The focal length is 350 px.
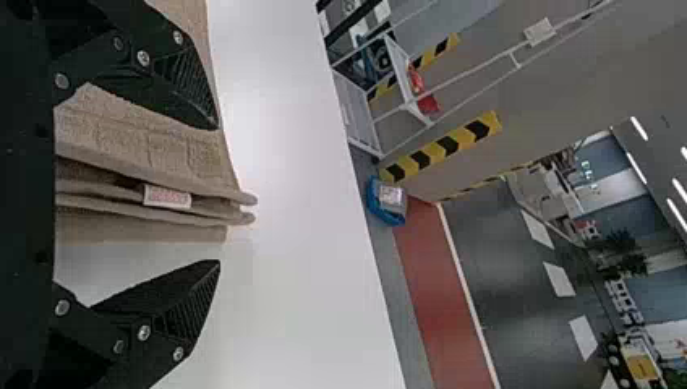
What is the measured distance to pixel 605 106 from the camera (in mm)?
1971

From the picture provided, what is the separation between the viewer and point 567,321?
534.9 centimetres

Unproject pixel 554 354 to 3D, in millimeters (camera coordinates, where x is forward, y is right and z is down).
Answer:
(4089, 2418, 1891)

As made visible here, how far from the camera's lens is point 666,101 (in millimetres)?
2085

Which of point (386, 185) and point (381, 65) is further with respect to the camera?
point (381, 65)

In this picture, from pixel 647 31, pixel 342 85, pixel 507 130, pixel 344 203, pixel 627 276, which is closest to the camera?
pixel 344 203

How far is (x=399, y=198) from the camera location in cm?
210.3

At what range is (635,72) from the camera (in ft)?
5.71

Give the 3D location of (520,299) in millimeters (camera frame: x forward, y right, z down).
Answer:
(3977, 1956, 1206)

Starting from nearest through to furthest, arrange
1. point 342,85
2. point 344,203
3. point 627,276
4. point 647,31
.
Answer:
point 344,203
point 647,31
point 342,85
point 627,276

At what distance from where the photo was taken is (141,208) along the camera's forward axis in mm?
225

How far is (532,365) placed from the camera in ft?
11.03

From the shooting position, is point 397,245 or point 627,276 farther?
point 627,276

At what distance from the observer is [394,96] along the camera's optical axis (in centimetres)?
238.9

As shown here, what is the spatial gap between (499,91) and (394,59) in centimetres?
60.8

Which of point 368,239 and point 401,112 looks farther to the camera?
point 401,112

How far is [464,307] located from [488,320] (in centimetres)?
45.8

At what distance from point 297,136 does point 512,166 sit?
2.41 m

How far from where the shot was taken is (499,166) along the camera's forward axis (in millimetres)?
2440

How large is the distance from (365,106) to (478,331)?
1932mm

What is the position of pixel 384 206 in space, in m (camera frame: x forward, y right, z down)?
(2.072, 0.211, 0.080)

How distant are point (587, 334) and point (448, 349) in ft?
17.80

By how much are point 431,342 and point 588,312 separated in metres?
6.92
